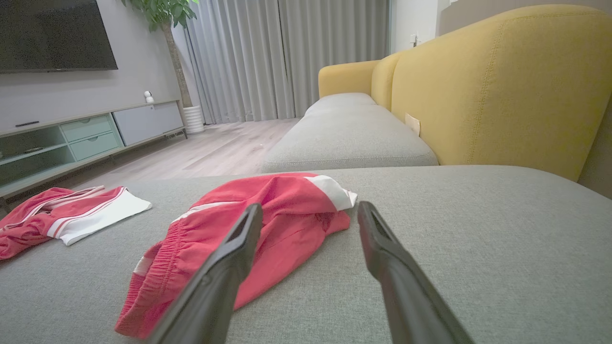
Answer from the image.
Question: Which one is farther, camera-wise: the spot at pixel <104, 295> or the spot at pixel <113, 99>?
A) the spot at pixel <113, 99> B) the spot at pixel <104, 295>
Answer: A) the spot at pixel <113, 99>

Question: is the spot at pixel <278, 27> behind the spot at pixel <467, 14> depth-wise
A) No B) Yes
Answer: B) Yes

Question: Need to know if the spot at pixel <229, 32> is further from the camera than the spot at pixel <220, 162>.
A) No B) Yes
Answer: B) Yes

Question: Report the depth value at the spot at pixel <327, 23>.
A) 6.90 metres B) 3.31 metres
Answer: B) 3.31 metres

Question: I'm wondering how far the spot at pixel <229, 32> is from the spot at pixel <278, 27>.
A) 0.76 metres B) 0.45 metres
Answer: A) 0.76 metres

